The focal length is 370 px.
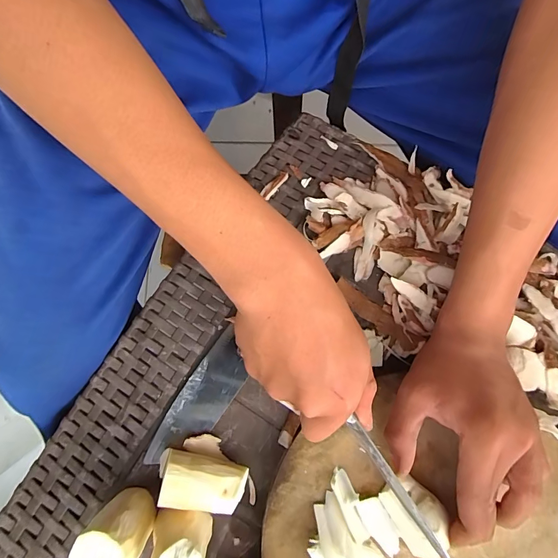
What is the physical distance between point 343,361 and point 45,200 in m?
0.220

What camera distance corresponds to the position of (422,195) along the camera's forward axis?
32.6cm

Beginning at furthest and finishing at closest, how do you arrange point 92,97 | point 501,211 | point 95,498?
1. point 95,498
2. point 501,211
3. point 92,97

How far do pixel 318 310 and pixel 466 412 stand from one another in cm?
12.1

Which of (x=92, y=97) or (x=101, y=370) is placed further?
(x=101, y=370)

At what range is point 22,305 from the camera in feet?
0.843

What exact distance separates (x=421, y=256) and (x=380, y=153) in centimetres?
10.5

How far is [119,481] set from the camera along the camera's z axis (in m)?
0.276

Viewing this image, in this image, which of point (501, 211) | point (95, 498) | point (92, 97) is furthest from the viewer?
point (95, 498)

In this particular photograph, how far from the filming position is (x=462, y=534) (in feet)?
0.765

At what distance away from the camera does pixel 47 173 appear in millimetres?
248

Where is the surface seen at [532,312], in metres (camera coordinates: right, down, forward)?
(0.208, 0.028, 0.307)

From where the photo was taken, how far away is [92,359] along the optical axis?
28.7cm

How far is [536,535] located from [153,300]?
1.083ft

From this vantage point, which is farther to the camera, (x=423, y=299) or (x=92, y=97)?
(x=423, y=299)

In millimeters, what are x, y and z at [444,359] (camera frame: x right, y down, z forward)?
(113, 55, 255)

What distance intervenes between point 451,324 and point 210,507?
0.207 m

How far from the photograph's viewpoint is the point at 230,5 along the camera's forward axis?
282 millimetres

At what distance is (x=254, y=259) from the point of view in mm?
200

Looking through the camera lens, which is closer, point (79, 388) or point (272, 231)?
point (272, 231)

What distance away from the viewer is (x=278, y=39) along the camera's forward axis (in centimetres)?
28.9

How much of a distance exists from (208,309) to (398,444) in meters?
0.173

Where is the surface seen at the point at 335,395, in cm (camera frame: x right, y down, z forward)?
(3.3, 6.7, 21.6)
